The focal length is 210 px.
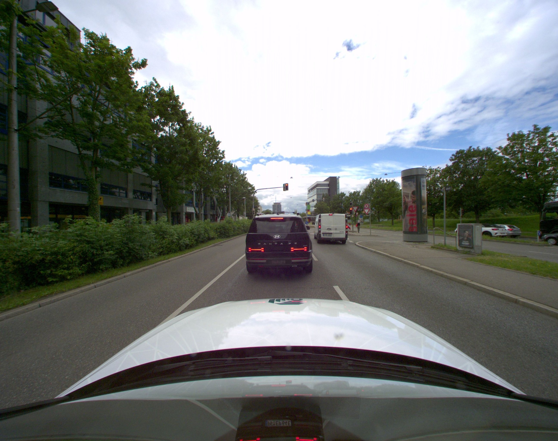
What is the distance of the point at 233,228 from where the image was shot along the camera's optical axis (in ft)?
66.5

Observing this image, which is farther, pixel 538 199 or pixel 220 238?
pixel 538 199

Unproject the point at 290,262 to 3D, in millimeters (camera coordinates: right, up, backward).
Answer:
(187, -1072, -5230)

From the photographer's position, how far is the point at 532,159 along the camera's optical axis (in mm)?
20980

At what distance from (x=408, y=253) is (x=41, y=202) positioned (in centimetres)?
2115

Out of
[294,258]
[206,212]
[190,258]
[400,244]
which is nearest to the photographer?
[294,258]

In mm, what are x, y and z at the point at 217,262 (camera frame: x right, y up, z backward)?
(-2555, -1659, -8118)

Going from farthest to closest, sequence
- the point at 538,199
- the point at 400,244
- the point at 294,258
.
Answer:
the point at 538,199 > the point at 400,244 > the point at 294,258

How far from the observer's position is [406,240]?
46.3 feet

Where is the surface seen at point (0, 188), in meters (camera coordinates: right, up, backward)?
(-15.95, 1.73, -11.81)

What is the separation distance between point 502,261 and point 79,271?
494 inches

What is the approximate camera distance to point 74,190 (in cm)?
1554

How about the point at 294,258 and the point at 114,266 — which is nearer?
the point at 294,258

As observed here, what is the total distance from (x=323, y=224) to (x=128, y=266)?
9.96m

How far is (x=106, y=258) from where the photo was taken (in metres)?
6.28

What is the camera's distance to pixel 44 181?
13.5 metres

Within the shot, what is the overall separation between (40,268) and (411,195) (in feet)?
55.7

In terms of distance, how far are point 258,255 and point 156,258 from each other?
5690 mm

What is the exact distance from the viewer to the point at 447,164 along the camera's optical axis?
34879 millimetres

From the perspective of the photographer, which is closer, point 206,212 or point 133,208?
point 133,208

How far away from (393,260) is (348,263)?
70.6 inches

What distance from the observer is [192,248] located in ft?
39.8

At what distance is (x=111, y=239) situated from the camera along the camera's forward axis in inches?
257
